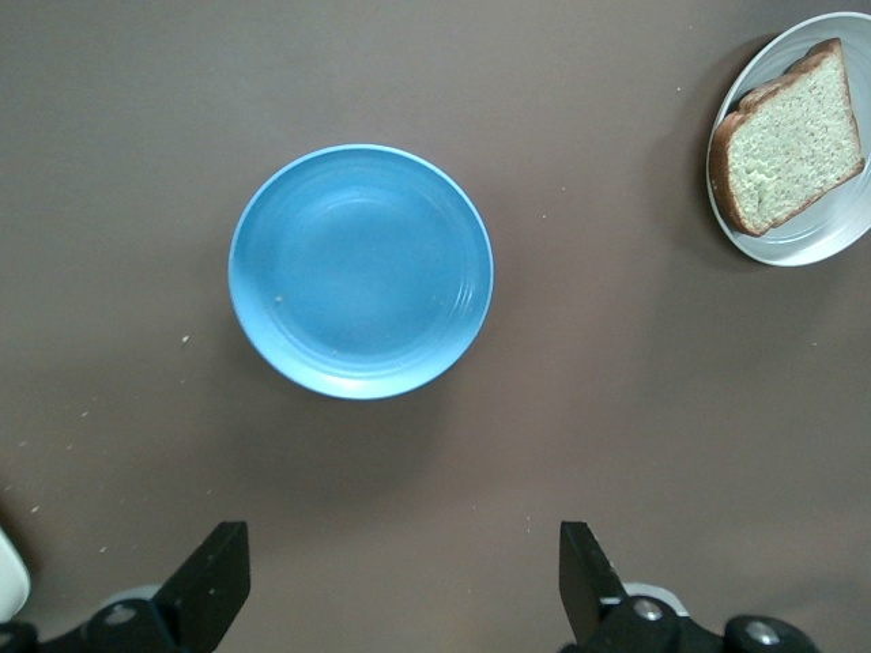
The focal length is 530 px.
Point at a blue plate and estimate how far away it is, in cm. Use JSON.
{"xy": [361, 257], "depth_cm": 41.3}
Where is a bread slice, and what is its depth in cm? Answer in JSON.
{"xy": [787, 146], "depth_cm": 41.7}
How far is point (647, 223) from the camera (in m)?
0.454
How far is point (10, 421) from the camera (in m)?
0.411
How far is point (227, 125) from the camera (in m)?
0.371
